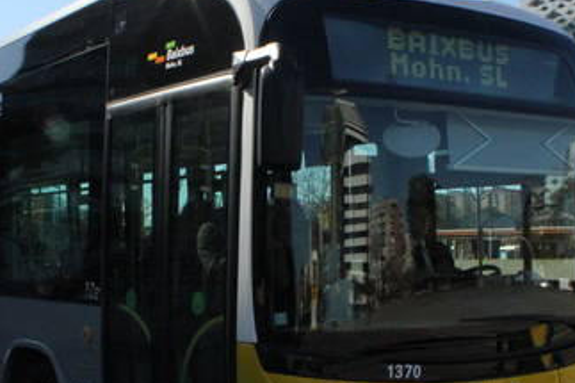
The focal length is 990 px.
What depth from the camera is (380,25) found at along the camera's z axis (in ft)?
14.9

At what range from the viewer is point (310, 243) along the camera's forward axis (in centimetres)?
411

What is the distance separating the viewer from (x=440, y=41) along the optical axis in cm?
471

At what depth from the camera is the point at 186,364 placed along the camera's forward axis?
4505 millimetres

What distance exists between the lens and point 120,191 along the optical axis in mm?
5092

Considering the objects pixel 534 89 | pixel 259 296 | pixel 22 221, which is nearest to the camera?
pixel 259 296

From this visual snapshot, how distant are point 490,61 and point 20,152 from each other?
301 cm

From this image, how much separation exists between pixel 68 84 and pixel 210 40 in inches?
57.9

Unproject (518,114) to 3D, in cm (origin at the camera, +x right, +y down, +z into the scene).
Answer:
(110, -36, 485)

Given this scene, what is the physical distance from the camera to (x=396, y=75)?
4.49 meters

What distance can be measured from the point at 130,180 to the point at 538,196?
2002mm

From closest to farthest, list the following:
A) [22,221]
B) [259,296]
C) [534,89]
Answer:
[259,296]
[534,89]
[22,221]

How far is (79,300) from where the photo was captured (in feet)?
17.6

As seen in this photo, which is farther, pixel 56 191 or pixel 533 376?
pixel 56 191

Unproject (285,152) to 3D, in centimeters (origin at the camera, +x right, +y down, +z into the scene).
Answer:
(-1, -15, 392)

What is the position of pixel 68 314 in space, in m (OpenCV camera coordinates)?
(-1.23, 0.69, 5.47)

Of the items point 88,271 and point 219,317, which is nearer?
point 219,317

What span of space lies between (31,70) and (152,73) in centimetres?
157

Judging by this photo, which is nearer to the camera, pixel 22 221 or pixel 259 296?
pixel 259 296

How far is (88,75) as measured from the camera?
5.52m

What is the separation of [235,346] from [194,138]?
1019 mm

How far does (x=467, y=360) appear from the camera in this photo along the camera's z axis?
4344mm

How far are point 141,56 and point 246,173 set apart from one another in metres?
1.19
